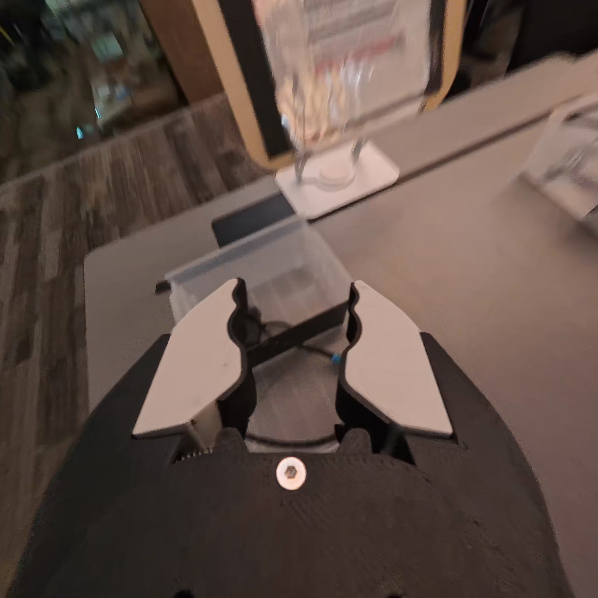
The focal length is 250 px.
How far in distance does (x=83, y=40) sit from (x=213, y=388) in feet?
19.058

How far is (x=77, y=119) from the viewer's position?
2.488m

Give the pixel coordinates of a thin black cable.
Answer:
(315, 349)

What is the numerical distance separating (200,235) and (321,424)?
16.28 inches

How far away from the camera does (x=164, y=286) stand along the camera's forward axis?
46.1 centimetres

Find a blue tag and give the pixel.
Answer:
(334, 359)

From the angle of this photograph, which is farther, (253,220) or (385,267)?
(253,220)

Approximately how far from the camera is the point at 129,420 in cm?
6.3

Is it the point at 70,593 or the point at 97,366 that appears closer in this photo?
the point at 70,593

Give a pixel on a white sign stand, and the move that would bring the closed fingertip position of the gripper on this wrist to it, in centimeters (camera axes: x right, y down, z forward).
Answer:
(339, 181), offset (8.4, -23.0, 36.7)

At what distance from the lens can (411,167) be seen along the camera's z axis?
516 millimetres

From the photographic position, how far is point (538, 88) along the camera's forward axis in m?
0.575

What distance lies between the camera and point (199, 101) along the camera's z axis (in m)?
2.200

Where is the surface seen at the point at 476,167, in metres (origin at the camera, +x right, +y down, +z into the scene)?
(0.346, -0.257, 0.490)

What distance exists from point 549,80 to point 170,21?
7.886 feet

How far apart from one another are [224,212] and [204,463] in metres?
0.542

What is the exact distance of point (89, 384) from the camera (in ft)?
1.292

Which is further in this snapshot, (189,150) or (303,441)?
(189,150)

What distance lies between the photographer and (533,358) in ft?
1.075

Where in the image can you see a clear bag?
[569,162]

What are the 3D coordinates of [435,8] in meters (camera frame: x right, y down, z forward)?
(0.177, -0.376, 0.325)

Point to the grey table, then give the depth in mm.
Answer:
(453, 323), 361 mm

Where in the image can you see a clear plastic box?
[258,255]
